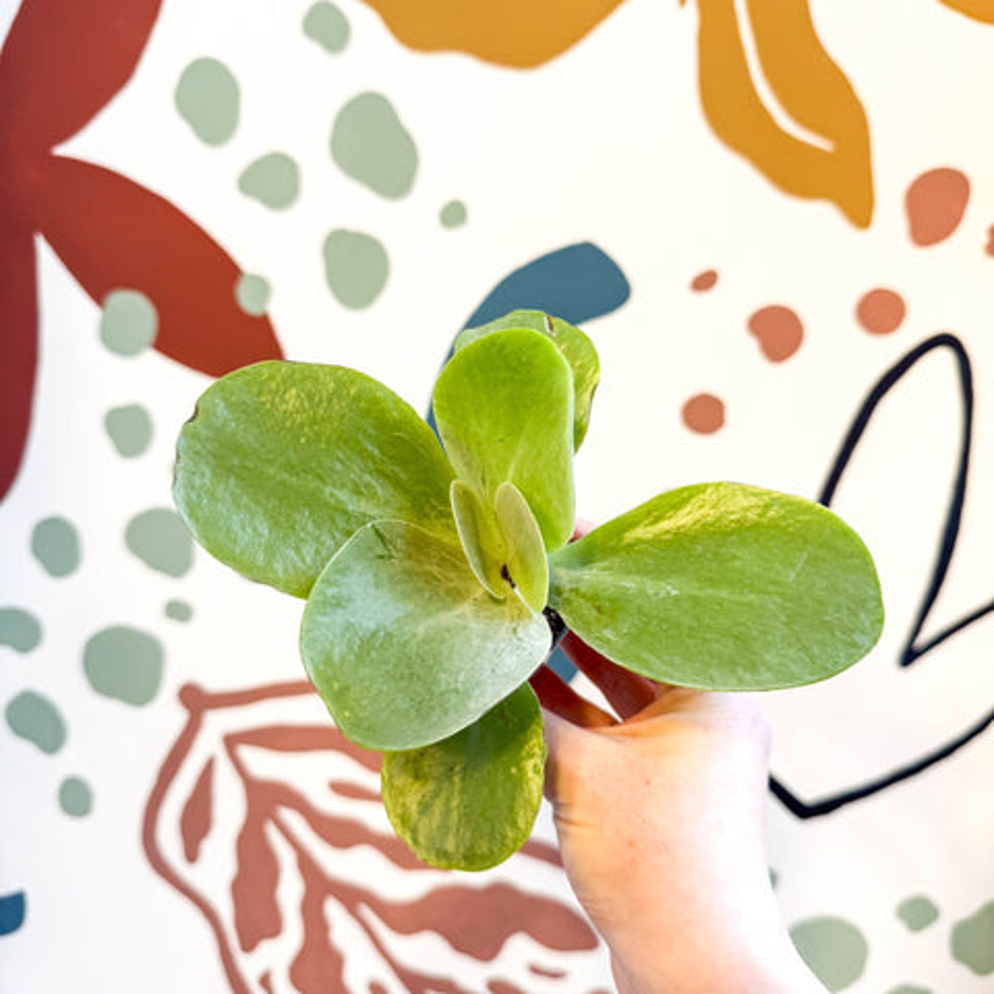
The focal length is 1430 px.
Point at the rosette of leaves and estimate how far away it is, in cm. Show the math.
Position in the image: (498, 566)
Endpoints: (174, 485), (864, 653)
Size in the image = √((864 - 174)² + (653 - 485)²) = 710 px
Physical size ≈ 20.4 cm
Distance from the camera = focal length · physical size / size in the image = 1430 · 20.4 / 710 = 41.1 cm
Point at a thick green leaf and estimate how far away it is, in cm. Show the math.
Position in the image: (723, 591)
Endpoints: (553, 582), (881, 603)
Size in the image = √((881 - 553)² + (603 - 582)²) = 329 px
Physical size ≈ 9.1 cm
Distance from the camera = focal length · physical size / size in the image = 1430 · 9.1 / 329 = 39.6 cm
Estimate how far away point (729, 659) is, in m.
0.390
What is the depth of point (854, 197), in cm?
58.5
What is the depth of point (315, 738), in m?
0.626
